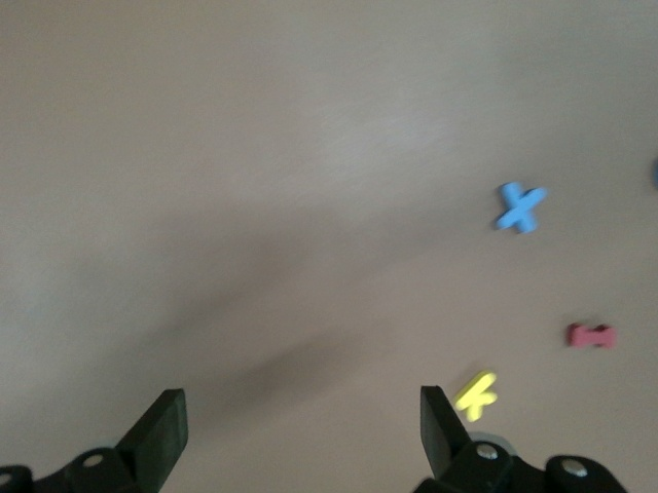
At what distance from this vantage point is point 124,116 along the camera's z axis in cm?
25.0

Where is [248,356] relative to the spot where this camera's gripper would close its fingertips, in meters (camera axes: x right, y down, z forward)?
(-0.047, 0.016, 0.114)

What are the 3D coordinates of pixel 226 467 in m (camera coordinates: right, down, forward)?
(-0.076, 0.160, 0.286)

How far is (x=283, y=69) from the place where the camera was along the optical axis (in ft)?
0.838

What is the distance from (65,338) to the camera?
0.867ft

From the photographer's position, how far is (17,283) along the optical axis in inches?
10.12

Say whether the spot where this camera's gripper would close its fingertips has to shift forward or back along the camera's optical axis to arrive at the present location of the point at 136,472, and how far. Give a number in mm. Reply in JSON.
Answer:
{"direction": "back", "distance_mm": 52}

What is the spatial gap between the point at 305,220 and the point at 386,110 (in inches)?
3.58

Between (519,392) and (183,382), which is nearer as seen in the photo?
(183,382)

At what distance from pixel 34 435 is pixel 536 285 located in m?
0.369

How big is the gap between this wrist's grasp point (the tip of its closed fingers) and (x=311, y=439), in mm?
149

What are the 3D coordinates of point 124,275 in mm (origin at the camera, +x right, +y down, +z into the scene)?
(-137, 18, 263)

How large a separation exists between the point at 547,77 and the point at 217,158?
0.232 meters

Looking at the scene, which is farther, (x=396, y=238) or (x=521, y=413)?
(x=521, y=413)

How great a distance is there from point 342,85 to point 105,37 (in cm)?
15.0

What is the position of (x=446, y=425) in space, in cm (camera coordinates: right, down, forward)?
(3.5, 5.4, 11.9)

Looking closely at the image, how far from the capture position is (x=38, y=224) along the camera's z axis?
253 mm

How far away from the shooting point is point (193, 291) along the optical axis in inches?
10.56

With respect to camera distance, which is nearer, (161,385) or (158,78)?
(158,78)

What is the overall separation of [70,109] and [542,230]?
1.073 ft

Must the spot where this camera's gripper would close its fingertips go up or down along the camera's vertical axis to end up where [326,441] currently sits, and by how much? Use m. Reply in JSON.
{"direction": "down", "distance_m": 0.082}

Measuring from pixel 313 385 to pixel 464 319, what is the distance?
4.69 inches

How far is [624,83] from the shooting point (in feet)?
0.913

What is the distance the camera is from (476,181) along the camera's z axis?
27.7 centimetres

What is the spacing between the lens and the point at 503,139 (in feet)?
0.903
